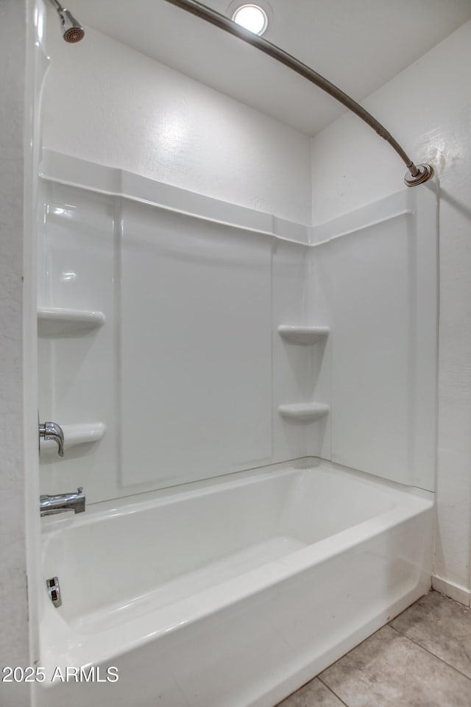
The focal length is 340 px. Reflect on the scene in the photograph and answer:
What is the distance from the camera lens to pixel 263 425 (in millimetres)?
1833

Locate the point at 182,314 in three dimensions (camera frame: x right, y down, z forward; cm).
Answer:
(-25, -18, 157)

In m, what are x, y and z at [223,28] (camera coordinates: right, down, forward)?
(-0.04, -0.95, 0.99)

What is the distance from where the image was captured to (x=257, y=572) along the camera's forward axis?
0.99 meters

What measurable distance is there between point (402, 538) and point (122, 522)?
1112mm

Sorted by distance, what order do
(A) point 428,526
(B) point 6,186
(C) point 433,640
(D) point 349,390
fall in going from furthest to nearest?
(D) point 349,390, (A) point 428,526, (C) point 433,640, (B) point 6,186

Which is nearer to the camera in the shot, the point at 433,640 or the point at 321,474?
the point at 433,640

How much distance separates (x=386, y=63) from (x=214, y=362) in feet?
5.33

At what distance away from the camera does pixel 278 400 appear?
6.23ft

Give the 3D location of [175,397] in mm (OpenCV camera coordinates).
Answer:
(-275, 201, 1556)

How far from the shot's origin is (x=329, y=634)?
1.10m

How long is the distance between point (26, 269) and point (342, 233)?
65.6 inches

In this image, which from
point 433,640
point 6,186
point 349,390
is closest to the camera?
point 6,186

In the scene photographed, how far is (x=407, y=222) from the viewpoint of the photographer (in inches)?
62.7

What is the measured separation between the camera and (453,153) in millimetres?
1459

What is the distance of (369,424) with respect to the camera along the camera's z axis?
1.74 meters

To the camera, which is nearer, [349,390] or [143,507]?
[143,507]

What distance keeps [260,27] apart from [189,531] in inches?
84.4

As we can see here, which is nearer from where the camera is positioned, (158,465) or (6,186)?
(6,186)

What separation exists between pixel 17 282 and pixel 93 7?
4.61ft

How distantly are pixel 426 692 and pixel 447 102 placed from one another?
7.18 ft

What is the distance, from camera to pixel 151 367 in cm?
149

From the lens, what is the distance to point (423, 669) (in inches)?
43.1
